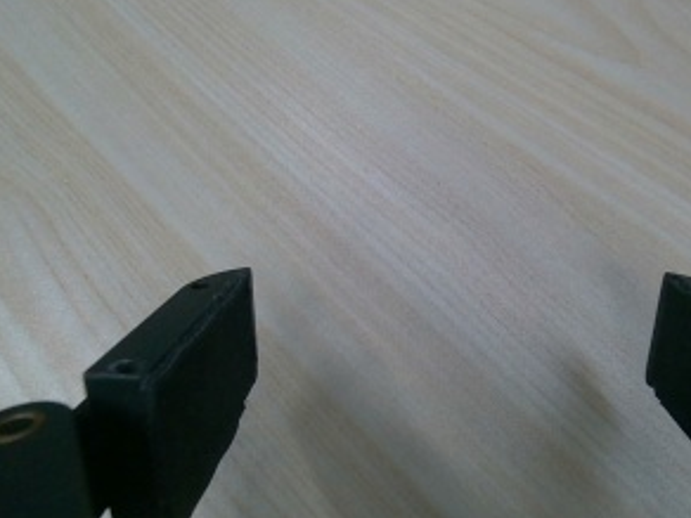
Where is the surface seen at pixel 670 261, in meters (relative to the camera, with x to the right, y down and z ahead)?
(0.084, 0.001, 0.124)

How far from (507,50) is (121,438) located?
0.469ft

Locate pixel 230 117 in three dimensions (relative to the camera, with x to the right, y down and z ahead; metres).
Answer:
(-0.032, -0.040, 0.148)

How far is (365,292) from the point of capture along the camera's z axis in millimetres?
127

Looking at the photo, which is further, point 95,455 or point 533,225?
point 533,225

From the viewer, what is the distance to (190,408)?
0.072 m

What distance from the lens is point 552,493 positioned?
107 millimetres

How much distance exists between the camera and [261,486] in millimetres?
113

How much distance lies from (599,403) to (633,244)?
0.139ft

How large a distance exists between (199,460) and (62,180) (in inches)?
3.96

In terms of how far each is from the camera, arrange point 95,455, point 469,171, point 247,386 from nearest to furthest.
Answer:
point 95,455 < point 247,386 < point 469,171

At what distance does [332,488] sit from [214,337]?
54mm

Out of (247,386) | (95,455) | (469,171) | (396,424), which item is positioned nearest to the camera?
(95,455)

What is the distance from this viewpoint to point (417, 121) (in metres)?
0.144

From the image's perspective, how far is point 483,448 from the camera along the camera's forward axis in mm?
112

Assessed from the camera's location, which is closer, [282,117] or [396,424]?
[396,424]

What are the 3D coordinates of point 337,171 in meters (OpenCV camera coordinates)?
(-0.002, -0.024, 0.140)

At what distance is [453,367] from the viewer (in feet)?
0.389

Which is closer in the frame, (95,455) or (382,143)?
(95,455)

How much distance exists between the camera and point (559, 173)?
0.135 m

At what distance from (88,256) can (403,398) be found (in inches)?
3.37

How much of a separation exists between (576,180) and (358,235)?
6.1 cm

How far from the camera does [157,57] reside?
6.20 inches
